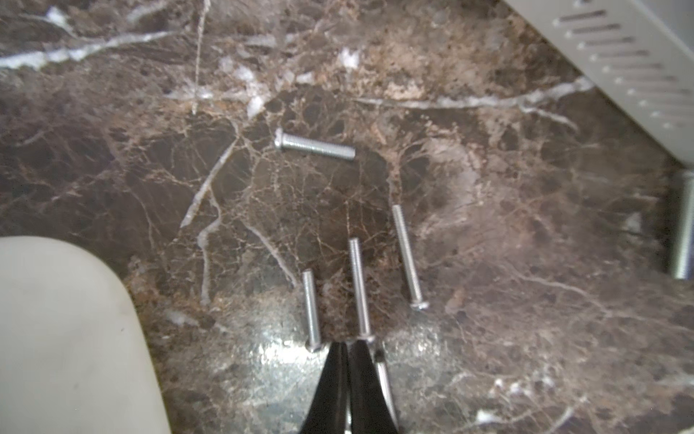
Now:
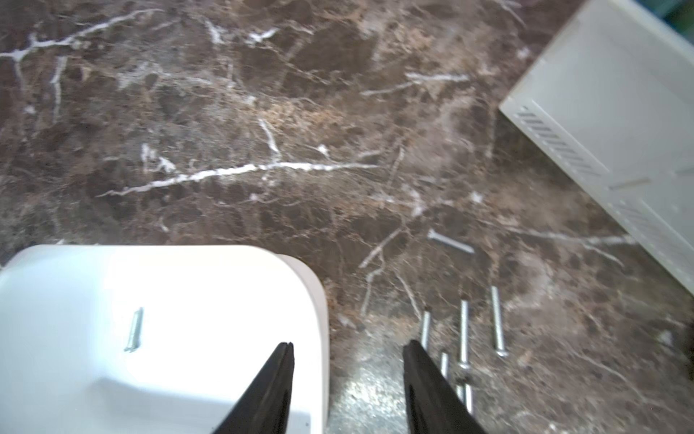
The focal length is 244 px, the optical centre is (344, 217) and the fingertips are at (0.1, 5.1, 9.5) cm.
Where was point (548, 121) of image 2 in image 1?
out of view
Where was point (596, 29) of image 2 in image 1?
out of view
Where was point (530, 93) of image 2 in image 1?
out of view
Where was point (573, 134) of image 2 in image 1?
out of view
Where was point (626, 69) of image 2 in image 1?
out of view
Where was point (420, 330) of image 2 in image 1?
[299, 301]
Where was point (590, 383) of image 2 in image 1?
[541, 311]
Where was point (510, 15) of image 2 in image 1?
out of view
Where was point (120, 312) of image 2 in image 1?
out of view
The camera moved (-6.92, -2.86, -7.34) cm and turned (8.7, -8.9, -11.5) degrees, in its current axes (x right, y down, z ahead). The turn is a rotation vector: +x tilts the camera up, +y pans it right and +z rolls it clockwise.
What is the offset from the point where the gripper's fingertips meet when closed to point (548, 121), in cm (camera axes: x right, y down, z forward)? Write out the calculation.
In image 1: out of view, so can't triangulate
Depth by eye ≈ 15.4 cm
Right of the camera ≈ 12.9 cm
Down from the camera ≈ -5.7 cm
Offset = (right, down, depth) - fingertips = (12.9, -5.7, 15.4) - (0.1, 5.1, 9.5) = (12.8, -10.8, 5.9) cm
Would closing now pinch that exact spot? no
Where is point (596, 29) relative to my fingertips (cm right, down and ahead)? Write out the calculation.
In image 1: out of view, so can't triangulate
Depth by eye ≈ 10.3 cm
Right of the camera ≈ 10.7 cm
Down from the camera ≈ -7.5 cm
Offset = (right, down, depth) - fingertips = (10.7, -7.5, 10.3) - (0.1, 5.1, 9.5) = (10.6, -12.6, 0.8) cm
Would closing now pinch that exact spot? no
